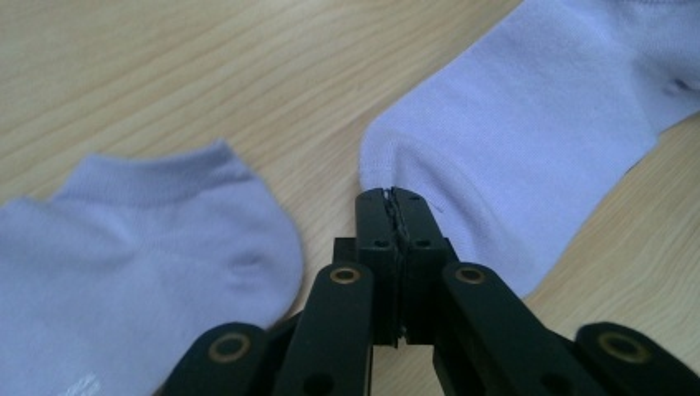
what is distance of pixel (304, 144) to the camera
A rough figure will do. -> 6 in
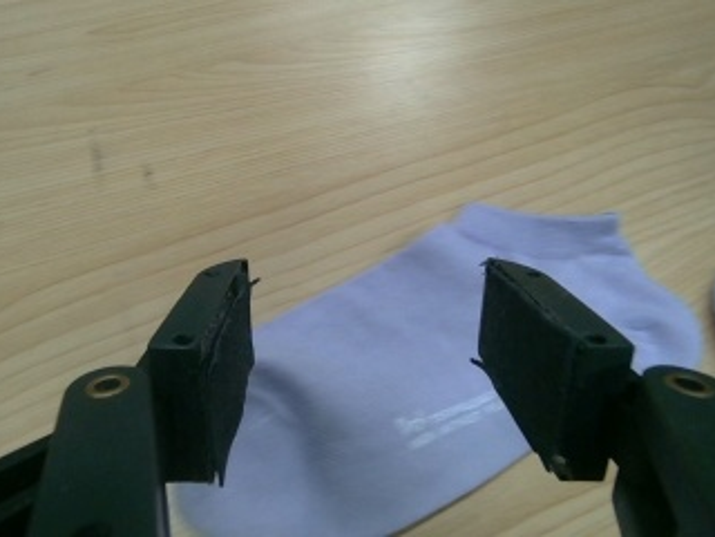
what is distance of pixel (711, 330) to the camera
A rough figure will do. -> 8 in
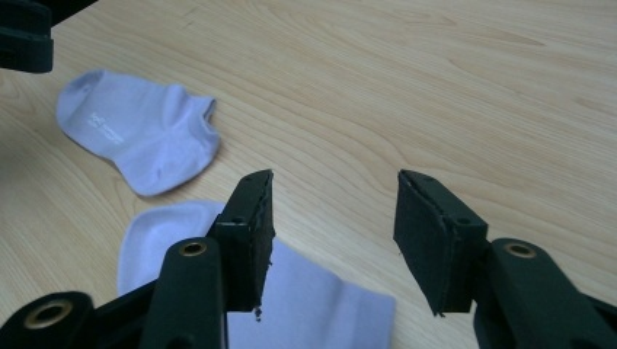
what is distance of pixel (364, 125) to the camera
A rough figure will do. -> 9 in
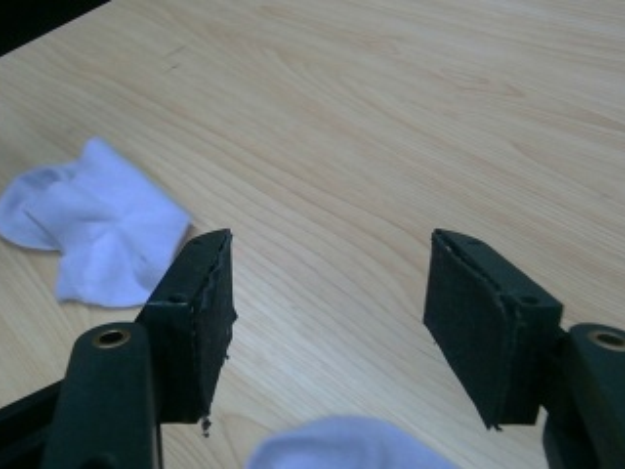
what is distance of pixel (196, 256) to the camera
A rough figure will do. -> 3 in
